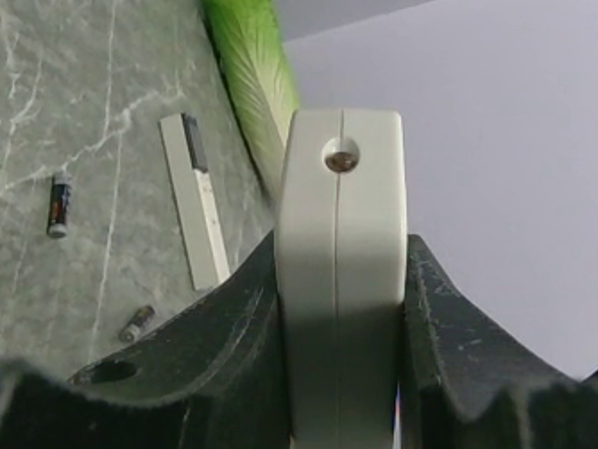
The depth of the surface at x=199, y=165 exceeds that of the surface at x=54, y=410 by 578 mm.
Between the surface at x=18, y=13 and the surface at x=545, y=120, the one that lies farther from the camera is the surface at x=545, y=120.
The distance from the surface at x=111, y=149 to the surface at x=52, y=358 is 178 mm.
